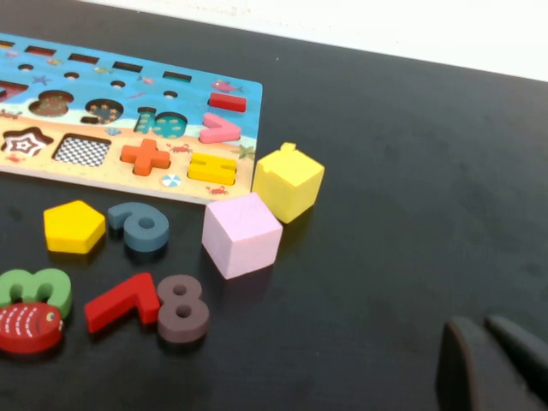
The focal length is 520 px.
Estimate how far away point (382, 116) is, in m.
0.452
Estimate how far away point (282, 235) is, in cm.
31.1
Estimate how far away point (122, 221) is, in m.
0.288
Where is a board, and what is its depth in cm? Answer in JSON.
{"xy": [193, 92], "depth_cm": 41.2}
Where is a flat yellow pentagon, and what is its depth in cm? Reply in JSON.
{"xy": [74, 226], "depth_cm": 27.1}
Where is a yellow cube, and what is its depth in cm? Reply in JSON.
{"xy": [289, 181], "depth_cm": 30.7}
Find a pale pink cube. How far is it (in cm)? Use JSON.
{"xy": [242, 233], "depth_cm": 26.7}
